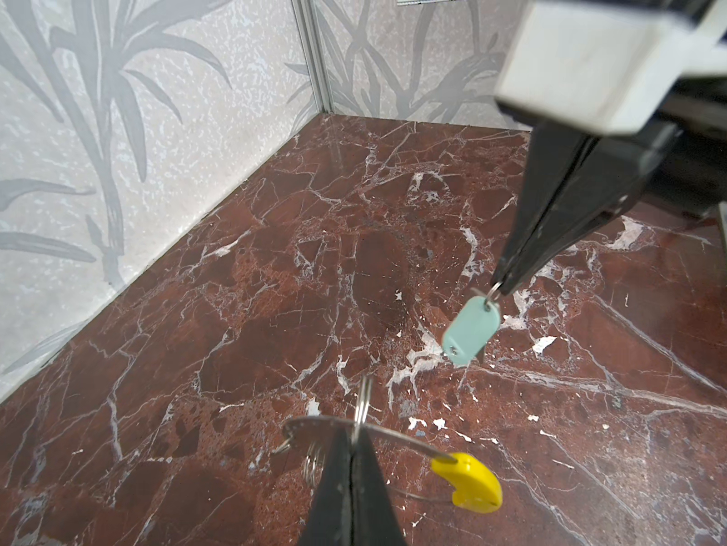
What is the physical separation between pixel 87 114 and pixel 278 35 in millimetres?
407

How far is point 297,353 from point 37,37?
18.41 inches

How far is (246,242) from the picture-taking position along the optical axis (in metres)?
0.488

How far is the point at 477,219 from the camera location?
44.2 cm

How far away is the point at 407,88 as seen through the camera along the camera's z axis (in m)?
0.689

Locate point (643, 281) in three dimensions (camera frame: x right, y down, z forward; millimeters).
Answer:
(307, 8, 346)

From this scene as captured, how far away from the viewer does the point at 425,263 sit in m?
0.406

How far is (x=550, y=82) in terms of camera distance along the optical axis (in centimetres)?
7.5

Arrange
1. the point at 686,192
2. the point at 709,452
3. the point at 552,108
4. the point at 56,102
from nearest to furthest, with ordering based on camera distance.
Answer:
1. the point at 552,108
2. the point at 686,192
3. the point at 709,452
4. the point at 56,102

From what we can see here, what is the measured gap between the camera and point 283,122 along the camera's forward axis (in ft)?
2.327

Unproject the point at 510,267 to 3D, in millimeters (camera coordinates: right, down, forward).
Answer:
(75, -3, 159)

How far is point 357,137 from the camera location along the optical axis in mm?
646

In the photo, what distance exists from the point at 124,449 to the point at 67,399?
0.395ft

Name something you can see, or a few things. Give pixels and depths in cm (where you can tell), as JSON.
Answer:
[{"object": "desk", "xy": [249, 283], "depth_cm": 43.0}, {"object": "keyring", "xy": [469, 480]}]

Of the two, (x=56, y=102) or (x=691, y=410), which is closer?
(x=691, y=410)

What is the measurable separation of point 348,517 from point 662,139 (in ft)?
0.503

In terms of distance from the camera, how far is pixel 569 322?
32.8 cm

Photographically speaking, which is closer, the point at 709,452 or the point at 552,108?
the point at 552,108
